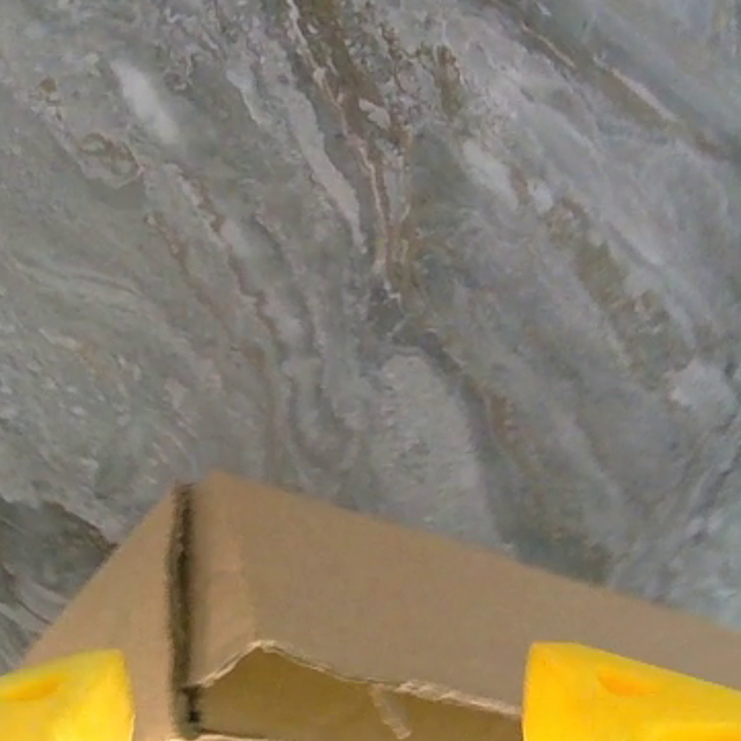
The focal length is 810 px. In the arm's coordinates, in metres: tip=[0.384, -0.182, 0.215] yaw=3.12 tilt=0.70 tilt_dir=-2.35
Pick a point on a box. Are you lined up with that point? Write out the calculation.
Box: at (327, 657)
Where the gripper would land if it went straight down: (139, 585)
Offset right in the image ≈ 0.023 m
Offset up in the image ≈ -0.009 m
Image right, in the arm's axes = (cos(yaw), sin(yaw)) = (cos(3.12), sin(3.12)) = (-1.000, 0.022)
Image up, in the arm's axes = (-sin(yaw), cos(yaw)) = (-0.022, -1.000)
Move = offset right · image right + offset up · image up = 0.023 · (-1.000, 0.022) + (-0.009) · (-0.022, -1.000) = (-0.023, 0.010) m
Goal = tip + move = (0.384, -0.182) + (-0.023, 0.010) = (0.361, -0.172) m
Distance to move = √((-0.023)² + 0.010²) = 0.025 m
Lined up (within 0.02 m)? 0.025 ≥ 0.02, so no
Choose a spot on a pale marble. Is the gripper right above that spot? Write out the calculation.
Pale marble: at (58, 206)
Where the gripper would land if it went straight down: (139, 585)
Offset right in the image ≈ 0.011 m (as if seen from straight overhead; perspective puts the point's pixel left of the landing spot)
Offset up in the image ≈ 0.104 m
Image right, in the arm's axes = (cos(yaw), sin(yaw)) = (cos(3.12), sin(3.12)) = (-1.000, 0.022)
Image up, in the arm's axes = (-sin(yaw), cos(yaw)) = (-0.022, -1.000)
Move = offset right · image right + offset up · image up = 0.011 · (-1.000, 0.022) + 0.104 · (-0.022, -1.000) = (-0.013, -0.104) m
Goal = tip + move = (0.384, -0.182) + (-0.013, -0.104) = (0.371, -0.286) m
Distance to move = √((-0.013)² + (-0.104)²) = 0.105 m
Lined up (within 0.02 m)? 0.105 ≥ 0.02, so no
